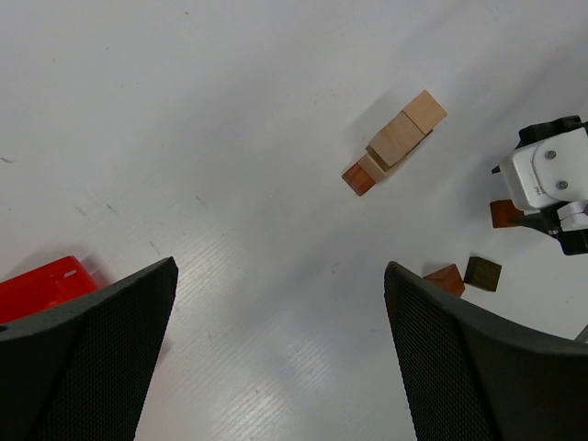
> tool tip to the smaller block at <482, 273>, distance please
30.8 cm, roughly.
